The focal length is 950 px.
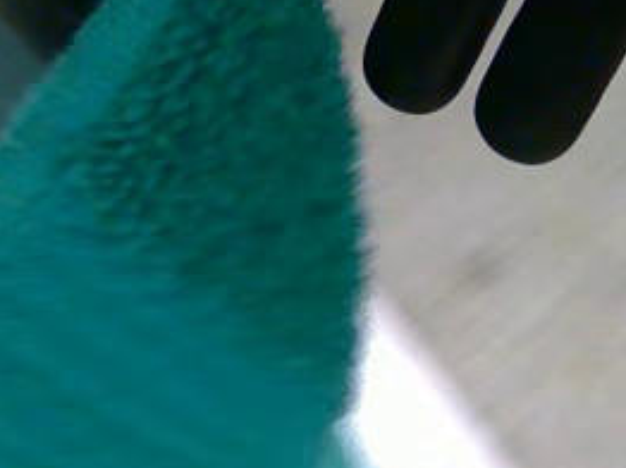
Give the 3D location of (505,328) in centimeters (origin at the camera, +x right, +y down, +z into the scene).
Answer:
(12.2, 6.0, 59.2)

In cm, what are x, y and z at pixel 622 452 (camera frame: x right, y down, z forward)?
(18.9, 13.3, 56.4)

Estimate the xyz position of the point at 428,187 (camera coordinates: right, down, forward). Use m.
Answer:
(0.076, -0.031, 0.609)

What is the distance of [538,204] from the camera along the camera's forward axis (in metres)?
0.580

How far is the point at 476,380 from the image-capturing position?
0.601m

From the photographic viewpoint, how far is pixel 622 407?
0.563m

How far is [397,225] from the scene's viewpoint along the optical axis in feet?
2.031

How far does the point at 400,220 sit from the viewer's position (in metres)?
0.618

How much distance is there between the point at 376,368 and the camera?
54.5cm

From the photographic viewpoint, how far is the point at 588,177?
566 mm

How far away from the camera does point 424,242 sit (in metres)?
0.612

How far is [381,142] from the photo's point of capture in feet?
2.039
